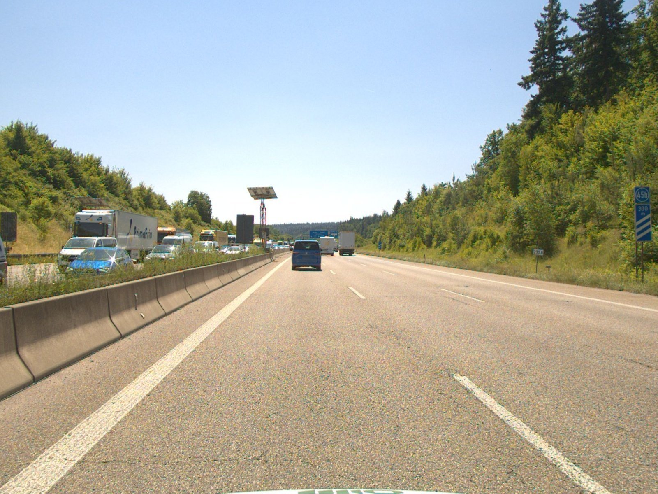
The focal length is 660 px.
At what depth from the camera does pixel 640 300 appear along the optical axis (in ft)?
64.3

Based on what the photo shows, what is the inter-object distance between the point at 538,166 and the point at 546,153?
3.25m

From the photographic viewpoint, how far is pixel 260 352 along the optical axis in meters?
9.30

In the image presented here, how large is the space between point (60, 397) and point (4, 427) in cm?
107

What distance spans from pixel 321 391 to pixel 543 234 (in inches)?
1732

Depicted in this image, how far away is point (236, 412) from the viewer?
603cm

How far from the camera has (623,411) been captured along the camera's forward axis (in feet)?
20.6

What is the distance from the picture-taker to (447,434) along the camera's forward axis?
215 inches

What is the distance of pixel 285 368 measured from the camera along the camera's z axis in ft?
27.0

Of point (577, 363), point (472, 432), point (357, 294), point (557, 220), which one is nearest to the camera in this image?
point (472, 432)

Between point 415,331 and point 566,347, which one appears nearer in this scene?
point 566,347

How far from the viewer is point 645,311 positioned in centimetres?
1652

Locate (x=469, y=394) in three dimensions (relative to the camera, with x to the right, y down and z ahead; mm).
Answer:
(1441, 1450, 6876)

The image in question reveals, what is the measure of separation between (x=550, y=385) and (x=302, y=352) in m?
3.46

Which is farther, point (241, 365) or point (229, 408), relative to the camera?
point (241, 365)

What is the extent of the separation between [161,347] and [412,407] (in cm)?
476

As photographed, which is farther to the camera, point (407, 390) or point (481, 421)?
point (407, 390)

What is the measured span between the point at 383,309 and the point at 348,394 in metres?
9.21

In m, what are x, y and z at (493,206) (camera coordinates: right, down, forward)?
(19.76, -4.69, 80.36)

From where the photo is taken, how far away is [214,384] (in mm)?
7220

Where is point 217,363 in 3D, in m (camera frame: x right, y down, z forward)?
(-1.43, 1.42, 8.48)

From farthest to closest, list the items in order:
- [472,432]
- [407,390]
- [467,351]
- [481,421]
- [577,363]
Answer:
[467,351]
[577,363]
[407,390]
[481,421]
[472,432]

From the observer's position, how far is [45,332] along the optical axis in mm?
7919
